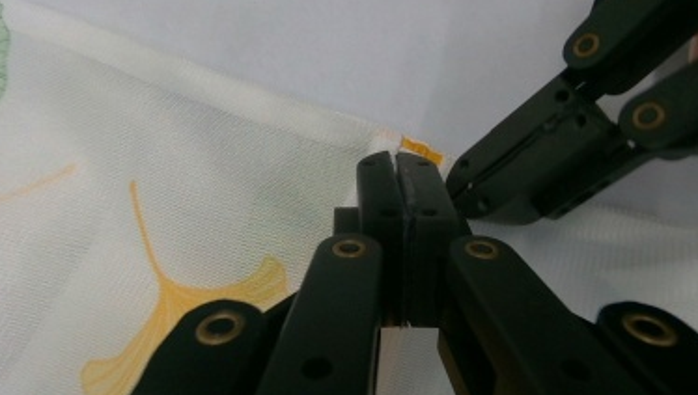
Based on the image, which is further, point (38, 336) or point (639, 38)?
point (38, 336)

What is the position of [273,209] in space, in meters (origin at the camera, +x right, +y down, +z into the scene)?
(-0.021, 0.003, 0.115)

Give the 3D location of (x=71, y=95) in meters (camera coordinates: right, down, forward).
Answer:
(-0.086, -0.032, 0.128)

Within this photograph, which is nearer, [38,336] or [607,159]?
[607,159]

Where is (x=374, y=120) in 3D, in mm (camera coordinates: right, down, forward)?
(8, -24, 126)

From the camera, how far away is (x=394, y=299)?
0.254 feet

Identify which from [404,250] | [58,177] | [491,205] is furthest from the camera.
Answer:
[58,177]

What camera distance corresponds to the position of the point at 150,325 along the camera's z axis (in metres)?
0.105

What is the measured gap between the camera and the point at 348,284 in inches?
2.41

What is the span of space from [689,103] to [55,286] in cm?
14.9

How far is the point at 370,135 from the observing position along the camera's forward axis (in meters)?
0.123

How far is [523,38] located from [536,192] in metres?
0.073

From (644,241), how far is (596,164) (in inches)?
1.78

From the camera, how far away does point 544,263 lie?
4.25 inches

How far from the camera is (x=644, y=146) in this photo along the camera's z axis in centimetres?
7.3

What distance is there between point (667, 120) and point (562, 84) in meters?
0.022

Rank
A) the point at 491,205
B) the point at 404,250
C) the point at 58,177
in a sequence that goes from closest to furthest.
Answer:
the point at 404,250 < the point at 491,205 < the point at 58,177

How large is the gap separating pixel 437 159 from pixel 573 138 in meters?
0.044

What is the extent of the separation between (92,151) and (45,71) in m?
0.035

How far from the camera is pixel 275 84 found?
130 mm

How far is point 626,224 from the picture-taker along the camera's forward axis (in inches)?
4.37

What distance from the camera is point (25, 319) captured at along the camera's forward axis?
0.351 ft

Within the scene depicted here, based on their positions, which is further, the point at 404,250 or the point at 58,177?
the point at 58,177
